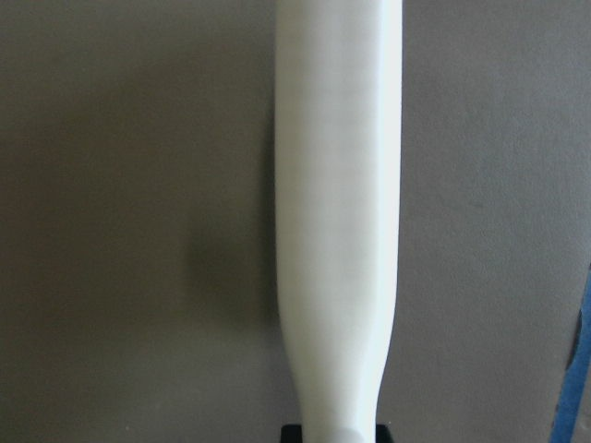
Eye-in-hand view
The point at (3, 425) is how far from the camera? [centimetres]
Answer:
21 cm.
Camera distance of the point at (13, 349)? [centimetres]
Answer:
21 cm.
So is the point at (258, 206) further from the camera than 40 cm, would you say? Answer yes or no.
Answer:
No.
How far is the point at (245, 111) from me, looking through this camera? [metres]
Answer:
0.20 m.
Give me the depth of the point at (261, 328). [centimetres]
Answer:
20 cm.
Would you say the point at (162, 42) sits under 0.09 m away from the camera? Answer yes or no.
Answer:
No.
